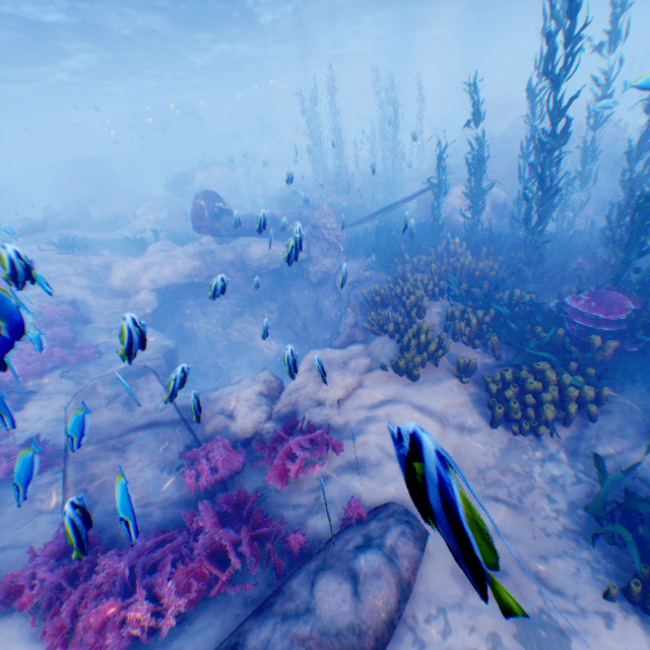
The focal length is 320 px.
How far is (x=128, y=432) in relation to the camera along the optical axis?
21.1ft

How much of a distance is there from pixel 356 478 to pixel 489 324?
14.8 feet

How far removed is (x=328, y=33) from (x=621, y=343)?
125 feet

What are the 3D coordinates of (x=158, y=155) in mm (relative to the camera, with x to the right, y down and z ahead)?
(-24174, -24617, 47312)

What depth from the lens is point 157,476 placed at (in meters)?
5.82

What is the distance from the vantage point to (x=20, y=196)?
4288 cm

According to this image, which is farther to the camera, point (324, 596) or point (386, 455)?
point (386, 455)

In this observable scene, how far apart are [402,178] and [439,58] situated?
4957cm

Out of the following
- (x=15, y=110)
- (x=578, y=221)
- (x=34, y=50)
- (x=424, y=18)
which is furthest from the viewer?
(x=15, y=110)

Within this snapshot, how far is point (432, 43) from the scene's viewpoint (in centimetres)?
4309

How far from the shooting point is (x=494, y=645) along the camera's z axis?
3643mm

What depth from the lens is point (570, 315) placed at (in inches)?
260

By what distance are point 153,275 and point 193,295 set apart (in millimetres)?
2042

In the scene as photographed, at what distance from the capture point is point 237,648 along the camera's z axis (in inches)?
134

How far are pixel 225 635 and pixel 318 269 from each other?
12058 mm

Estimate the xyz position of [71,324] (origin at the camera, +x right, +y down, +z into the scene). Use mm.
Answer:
(-9332, -19, 11969)

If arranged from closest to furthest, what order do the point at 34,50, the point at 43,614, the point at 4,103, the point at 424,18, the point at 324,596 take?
the point at 324,596
the point at 43,614
the point at 34,50
the point at 424,18
the point at 4,103

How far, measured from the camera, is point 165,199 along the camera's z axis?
27.0m

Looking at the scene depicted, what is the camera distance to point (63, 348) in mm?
10805

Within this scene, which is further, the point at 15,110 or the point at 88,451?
the point at 15,110

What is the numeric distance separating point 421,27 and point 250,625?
47.9 m

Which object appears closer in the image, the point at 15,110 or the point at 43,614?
the point at 43,614

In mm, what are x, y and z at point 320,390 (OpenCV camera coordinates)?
(-98, 1409, 6992)
